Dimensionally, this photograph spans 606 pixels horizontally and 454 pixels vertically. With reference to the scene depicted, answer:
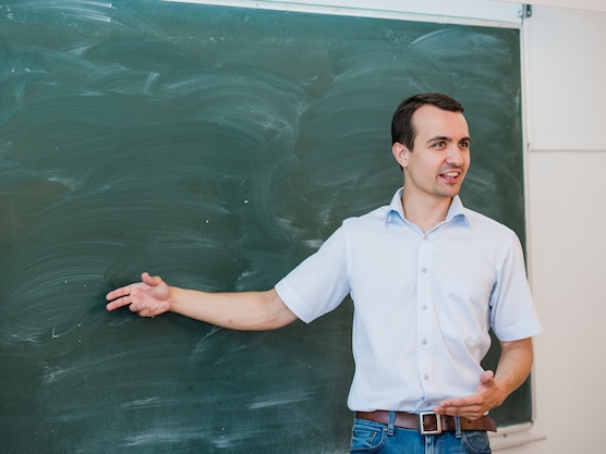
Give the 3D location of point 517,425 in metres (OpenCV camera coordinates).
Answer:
(0.91, 0.84, 3.21)

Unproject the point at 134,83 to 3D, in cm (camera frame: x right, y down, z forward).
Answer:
(-55, -47, 248)

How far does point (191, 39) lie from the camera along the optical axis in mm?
2566

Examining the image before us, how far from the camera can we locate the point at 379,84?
2.92m

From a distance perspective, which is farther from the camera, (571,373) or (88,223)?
(571,373)

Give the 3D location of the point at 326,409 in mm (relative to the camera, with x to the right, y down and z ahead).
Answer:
(87, 677, 2797)

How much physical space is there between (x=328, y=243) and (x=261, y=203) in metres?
0.32

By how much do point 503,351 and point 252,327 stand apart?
826 millimetres

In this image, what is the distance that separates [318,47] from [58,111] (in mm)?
971

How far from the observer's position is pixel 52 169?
2.38m

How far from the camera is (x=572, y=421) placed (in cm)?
345

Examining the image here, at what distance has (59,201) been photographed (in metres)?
2.38

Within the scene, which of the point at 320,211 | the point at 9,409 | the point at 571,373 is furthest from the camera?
the point at 571,373

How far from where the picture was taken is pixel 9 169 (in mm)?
2323

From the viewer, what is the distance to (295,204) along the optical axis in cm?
274

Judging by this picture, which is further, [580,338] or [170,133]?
[580,338]

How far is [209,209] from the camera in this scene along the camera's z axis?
2585 mm

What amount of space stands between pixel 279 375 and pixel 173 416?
40 centimetres

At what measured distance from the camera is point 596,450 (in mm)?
3514

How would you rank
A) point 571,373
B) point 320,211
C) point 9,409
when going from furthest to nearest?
point 571,373 → point 320,211 → point 9,409

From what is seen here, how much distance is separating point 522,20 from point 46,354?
92.0 inches

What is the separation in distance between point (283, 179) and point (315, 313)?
1.69ft
